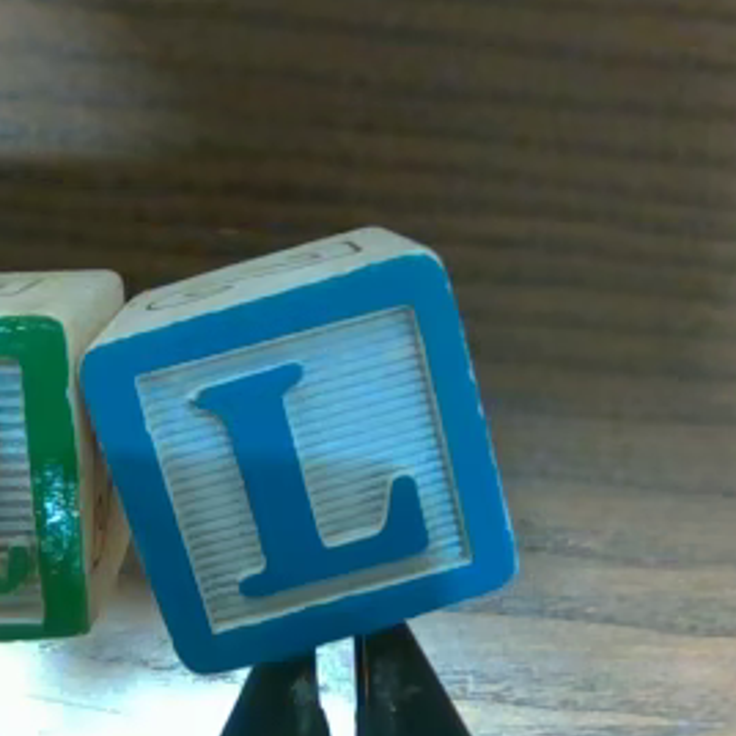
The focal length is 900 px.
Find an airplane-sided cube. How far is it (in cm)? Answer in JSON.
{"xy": [281, 394], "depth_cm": 7.0}
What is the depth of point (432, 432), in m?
0.072
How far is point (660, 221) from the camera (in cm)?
10.1
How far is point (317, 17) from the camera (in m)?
0.094
